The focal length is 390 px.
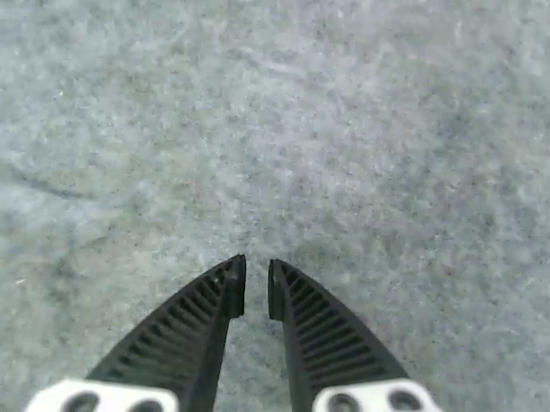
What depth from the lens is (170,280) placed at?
14.4 cm

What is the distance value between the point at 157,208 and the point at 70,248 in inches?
1.37

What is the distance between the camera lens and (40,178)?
0.479ft

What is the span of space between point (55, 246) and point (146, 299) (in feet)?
0.128

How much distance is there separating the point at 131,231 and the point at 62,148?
41mm

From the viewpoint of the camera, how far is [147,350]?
3.58 inches

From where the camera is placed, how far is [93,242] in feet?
0.474

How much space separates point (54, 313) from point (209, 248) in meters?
0.061

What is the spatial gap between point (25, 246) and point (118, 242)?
3.4cm

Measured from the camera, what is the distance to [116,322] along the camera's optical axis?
142mm

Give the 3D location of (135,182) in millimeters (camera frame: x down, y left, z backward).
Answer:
(-8, 51, -146)

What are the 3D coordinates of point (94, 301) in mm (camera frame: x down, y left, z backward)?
(36, 65, -143)

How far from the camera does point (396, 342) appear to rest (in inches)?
5.63

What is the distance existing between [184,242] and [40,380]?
0.233ft

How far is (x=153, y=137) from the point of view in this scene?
0.485ft

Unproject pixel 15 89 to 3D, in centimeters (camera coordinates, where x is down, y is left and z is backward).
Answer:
(-4.4, 9.8, -14.9)

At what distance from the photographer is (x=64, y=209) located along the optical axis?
0.145 metres

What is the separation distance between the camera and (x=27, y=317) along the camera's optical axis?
0.466ft
